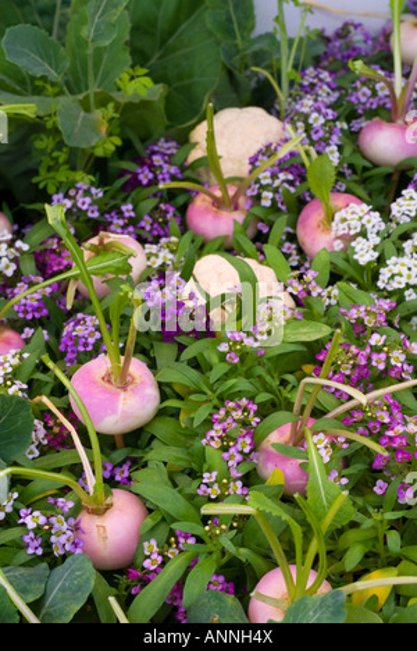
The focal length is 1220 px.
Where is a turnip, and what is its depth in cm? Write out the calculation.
Position in the image: (110, 373)
Opposite edges: (60, 206), (121, 445)
Span in pixels = sqrt((121 - 60)^2 + (445 - 206)^2) = 247 px
True span: about 17.7 cm
Distance = focal length * true span / span in pixels = 1220 * 17.7 / 247 = 87.4 cm
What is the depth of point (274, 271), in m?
0.984
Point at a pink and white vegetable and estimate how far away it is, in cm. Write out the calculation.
Position in the image: (116, 397)
Opposite edges: (71, 381), (157, 408)
Span in pixels = sqrt((157 - 71)^2 + (408 - 381)^2) = 90 px
True span: about 6.4 cm
Distance = focal length * true span / span in pixels = 1220 * 6.4 / 90 = 86.8 cm
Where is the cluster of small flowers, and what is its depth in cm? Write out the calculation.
Position in the image: (159, 565)
Opposite edges: (143, 561), (232, 593)
Span in pixels = sqrt((232 - 143)^2 + (593 - 561)^2) = 95 px
True span: about 6.4 cm
Distance = focal length * true span / span in pixels = 1220 * 6.4 / 95 = 82.2 cm
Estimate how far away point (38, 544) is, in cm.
81.1
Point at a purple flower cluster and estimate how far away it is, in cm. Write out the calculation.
Position in the image: (231, 447)
Opposite edges: (218, 497), (242, 398)
Span in pixels = sqrt((242 - 218)^2 + (497 - 398)^2) = 102 px
True span: about 7.2 cm
Distance = focal length * true span / span in pixels = 1220 * 7.2 / 102 = 86.1 cm
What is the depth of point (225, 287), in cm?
96.4
